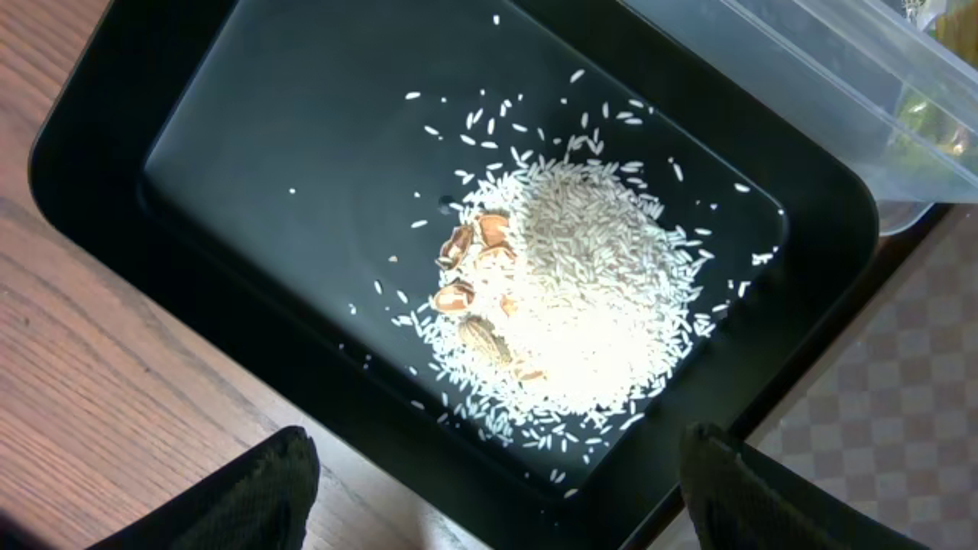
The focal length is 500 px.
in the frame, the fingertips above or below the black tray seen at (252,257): below
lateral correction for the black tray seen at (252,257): left
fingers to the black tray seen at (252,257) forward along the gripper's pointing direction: 0.14 m
